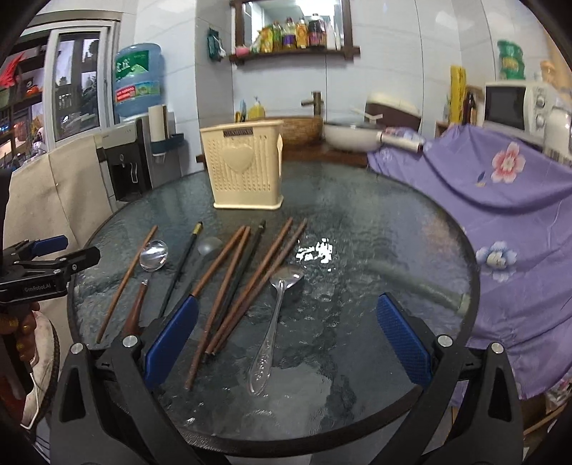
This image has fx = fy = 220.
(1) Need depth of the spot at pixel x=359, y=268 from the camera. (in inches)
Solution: Approx. 10.1 inches.
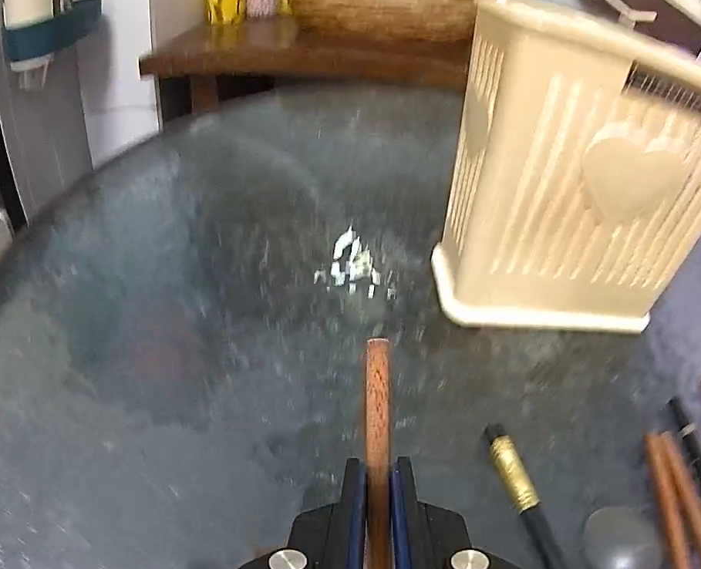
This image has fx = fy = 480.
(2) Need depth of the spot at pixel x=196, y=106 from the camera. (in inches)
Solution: Approx. 29.6 inches.
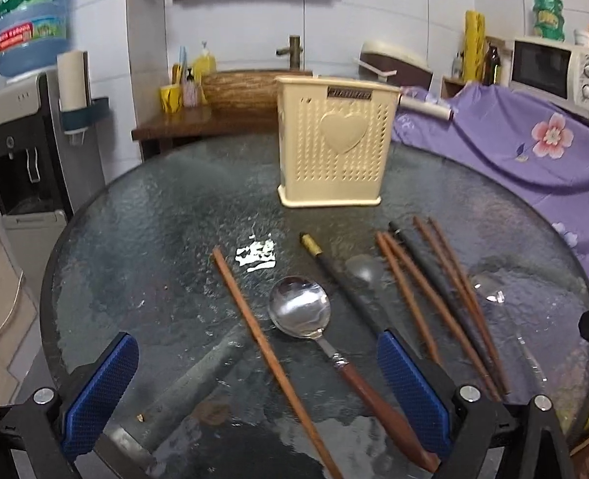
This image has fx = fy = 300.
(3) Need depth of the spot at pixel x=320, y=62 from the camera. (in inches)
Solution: Approx. 45.0 inches.
